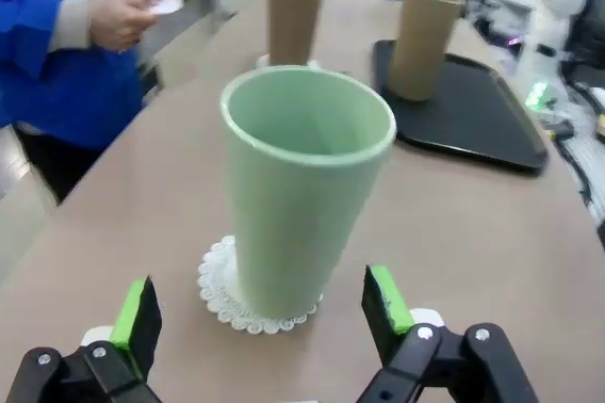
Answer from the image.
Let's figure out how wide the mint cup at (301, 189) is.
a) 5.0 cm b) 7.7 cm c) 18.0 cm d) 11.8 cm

b

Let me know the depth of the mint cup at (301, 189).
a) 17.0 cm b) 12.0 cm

a

